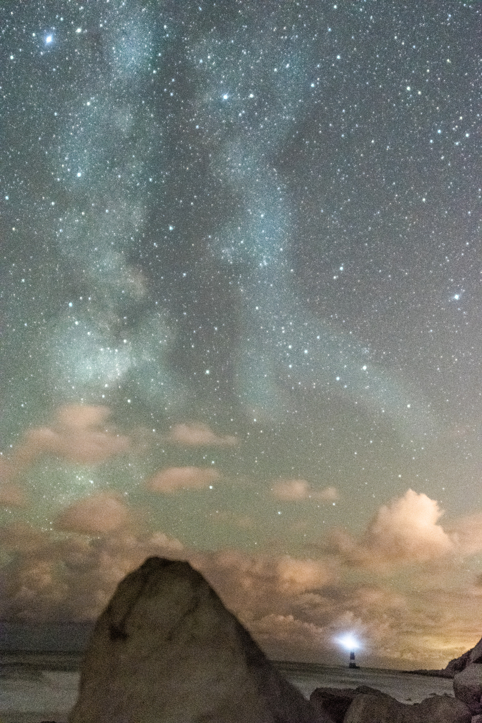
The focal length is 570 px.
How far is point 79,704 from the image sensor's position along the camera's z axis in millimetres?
5492

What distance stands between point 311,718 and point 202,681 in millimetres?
1308

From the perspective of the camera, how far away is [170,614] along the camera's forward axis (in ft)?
18.6

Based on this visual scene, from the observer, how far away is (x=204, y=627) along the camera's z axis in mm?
5590

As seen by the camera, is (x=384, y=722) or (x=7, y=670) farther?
(x=7, y=670)

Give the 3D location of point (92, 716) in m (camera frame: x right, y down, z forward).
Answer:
(-1.39, 3.33, 5.31)

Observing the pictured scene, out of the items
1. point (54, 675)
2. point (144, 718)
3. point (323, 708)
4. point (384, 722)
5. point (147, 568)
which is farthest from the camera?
point (54, 675)

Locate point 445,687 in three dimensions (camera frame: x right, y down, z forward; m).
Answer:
(8.57, 13.70, 23.83)

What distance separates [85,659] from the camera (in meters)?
5.73

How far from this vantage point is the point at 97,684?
5.47m

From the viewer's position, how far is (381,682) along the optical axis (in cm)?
2695

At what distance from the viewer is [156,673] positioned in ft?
17.6

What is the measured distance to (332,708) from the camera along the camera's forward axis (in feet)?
29.2

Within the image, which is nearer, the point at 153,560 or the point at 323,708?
the point at 153,560

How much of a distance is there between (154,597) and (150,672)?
26.8 inches

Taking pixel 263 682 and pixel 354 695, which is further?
pixel 354 695

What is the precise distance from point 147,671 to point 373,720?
12.5 feet

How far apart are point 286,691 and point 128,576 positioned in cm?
198

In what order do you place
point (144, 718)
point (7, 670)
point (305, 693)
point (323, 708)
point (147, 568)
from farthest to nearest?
point (7, 670) > point (305, 693) > point (323, 708) > point (147, 568) > point (144, 718)

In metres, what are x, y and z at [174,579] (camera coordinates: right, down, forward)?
(-0.68, 2.26, 5.88)

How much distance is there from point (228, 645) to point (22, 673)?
3172 centimetres

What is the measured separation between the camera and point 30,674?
28656mm

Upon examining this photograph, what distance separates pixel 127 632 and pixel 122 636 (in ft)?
0.21
